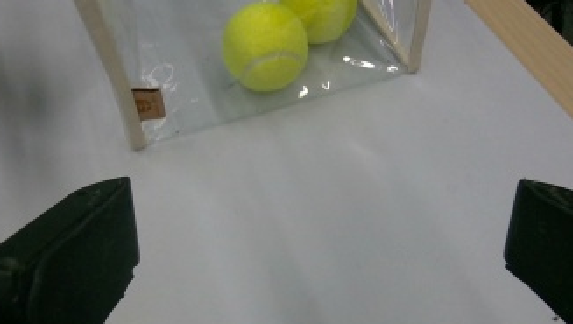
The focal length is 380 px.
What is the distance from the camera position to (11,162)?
0.273 meters

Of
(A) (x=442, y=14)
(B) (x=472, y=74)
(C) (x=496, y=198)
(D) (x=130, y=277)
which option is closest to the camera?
(D) (x=130, y=277)

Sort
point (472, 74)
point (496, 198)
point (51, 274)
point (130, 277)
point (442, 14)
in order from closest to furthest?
point (51, 274)
point (130, 277)
point (496, 198)
point (472, 74)
point (442, 14)

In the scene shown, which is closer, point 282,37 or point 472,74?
point 282,37

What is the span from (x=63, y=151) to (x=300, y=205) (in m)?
0.178

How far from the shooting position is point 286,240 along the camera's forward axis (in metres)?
0.258

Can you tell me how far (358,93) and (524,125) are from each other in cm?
14.4

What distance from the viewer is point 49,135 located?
28.6cm

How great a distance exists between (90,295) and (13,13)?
0.382m

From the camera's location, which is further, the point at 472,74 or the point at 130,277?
the point at 472,74

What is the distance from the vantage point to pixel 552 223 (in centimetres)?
7.6

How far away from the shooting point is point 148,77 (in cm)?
31.9

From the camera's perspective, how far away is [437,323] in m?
0.238

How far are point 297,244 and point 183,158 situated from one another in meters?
0.105

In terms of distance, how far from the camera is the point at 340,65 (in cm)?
34.0

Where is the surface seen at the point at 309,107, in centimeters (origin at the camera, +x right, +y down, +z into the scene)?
(1.9, -4.5, 31.5)

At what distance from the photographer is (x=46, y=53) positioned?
0.325 meters

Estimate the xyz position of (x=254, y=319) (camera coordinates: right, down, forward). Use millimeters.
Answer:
(-19, 97, 232)

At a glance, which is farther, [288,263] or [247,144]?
[247,144]

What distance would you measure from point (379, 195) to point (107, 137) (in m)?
0.208

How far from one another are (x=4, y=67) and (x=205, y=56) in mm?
164

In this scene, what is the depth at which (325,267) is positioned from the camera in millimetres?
251

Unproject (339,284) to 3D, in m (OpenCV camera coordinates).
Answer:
(0.034, 0.080, 0.246)
